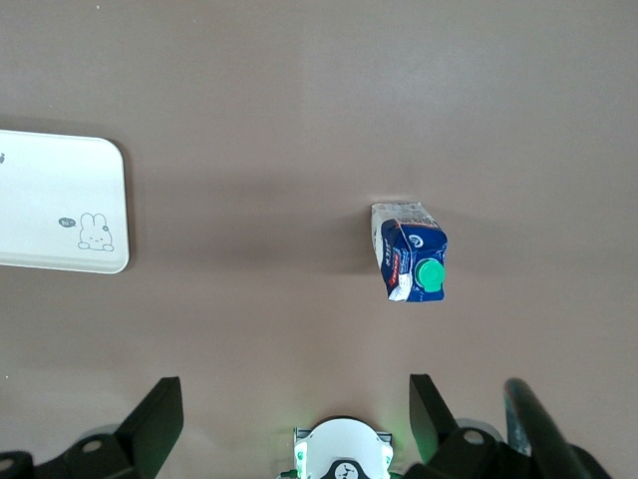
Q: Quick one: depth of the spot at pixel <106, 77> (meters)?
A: 0.563
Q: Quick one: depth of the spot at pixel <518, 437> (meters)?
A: 0.115
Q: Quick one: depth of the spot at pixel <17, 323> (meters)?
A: 0.692
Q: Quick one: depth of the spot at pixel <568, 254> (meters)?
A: 0.620
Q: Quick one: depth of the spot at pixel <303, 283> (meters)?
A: 0.649
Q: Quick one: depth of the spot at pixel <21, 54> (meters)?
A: 0.558
